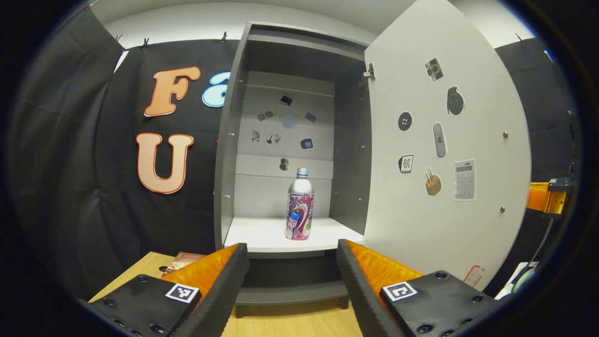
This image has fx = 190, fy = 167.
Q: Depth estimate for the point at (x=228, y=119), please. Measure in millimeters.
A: Roughly 361 mm.
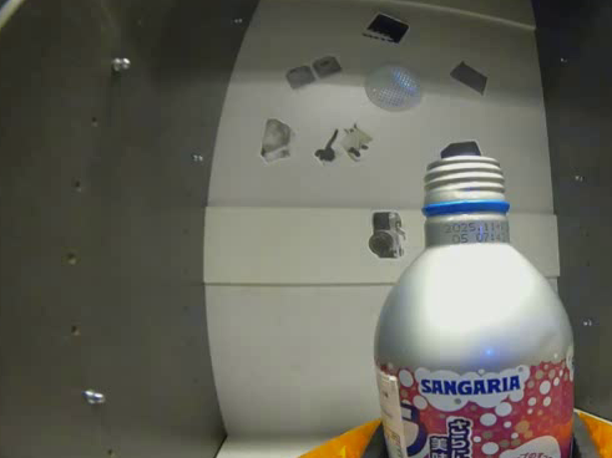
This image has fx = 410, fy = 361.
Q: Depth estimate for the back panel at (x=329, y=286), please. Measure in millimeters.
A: Roughly 365 mm.
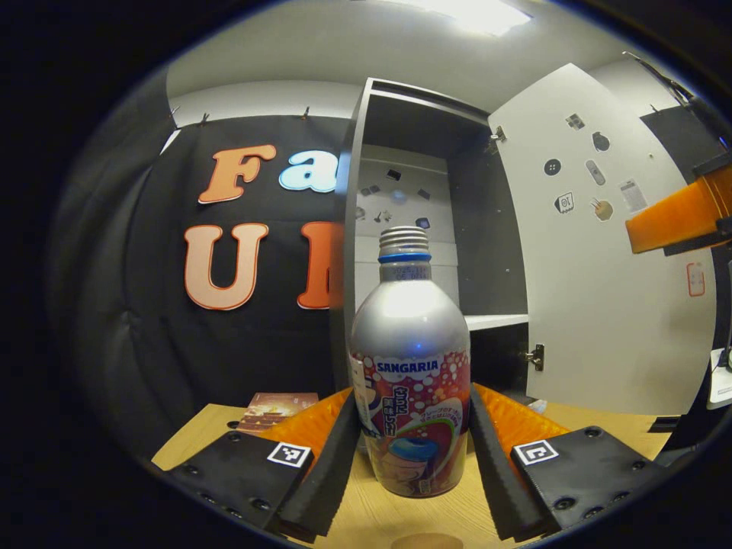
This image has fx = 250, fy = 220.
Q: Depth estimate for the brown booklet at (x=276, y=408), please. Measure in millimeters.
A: Roughly 459 mm.
